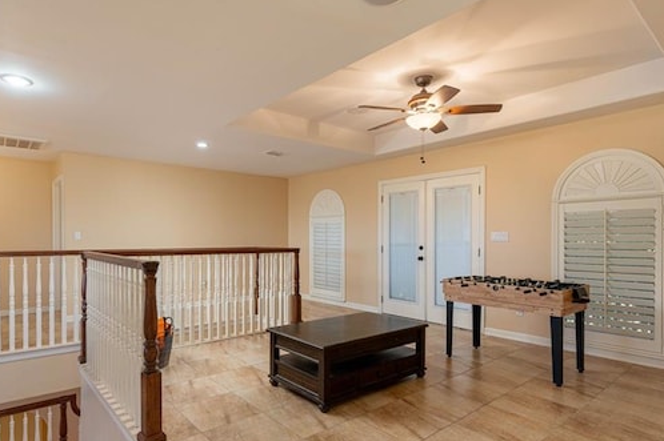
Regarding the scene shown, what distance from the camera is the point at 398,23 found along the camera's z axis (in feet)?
8.01

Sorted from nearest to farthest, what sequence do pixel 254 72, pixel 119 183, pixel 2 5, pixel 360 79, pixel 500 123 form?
1. pixel 2 5
2. pixel 254 72
3. pixel 360 79
4. pixel 500 123
5. pixel 119 183

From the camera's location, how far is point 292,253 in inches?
202

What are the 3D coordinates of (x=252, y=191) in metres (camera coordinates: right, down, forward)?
(-1.60, -0.57, 7.61)

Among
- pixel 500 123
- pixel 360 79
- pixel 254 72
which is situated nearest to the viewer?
pixel 254 72

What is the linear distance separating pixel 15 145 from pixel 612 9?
21.5ft

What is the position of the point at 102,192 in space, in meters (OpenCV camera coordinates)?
(-3.51, -0.42, 5.67)

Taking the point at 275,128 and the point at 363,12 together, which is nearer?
the point at 363,12

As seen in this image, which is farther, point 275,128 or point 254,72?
point 275,128

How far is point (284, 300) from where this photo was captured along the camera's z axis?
16.6 ft

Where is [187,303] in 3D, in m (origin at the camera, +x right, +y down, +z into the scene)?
(-1.81, 1.03, 4.65)

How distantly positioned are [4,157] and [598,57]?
7761mm

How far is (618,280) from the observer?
4247 millimetres

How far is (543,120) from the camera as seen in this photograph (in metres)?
4.49

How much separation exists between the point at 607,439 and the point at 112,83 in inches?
175

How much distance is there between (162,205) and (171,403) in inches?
163

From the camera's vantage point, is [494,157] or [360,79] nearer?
[360,79]

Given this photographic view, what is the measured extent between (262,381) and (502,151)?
13.2 ft

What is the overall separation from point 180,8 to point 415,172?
438 cm

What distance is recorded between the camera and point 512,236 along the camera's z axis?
5.03 meters

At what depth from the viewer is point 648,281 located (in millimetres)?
4079

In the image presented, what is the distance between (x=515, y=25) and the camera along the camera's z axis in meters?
2.98

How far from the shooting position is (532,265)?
4853mm
